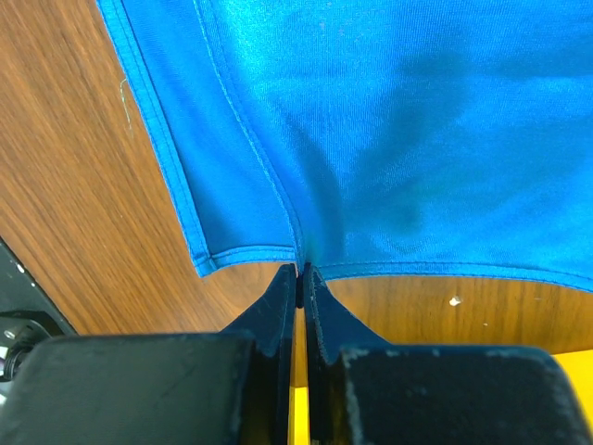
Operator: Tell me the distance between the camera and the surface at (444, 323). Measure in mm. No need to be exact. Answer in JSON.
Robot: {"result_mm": 186}
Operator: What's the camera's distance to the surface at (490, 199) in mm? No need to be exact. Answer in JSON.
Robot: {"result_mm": 142}
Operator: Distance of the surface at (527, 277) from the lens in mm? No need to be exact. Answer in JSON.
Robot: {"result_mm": 156}
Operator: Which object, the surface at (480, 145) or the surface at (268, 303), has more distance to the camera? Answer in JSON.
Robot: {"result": "surface at (480, 145)"}
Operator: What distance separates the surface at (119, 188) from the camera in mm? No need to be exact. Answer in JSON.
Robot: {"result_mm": 190}
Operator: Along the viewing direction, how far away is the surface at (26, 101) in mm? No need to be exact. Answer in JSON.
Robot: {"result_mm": 172}
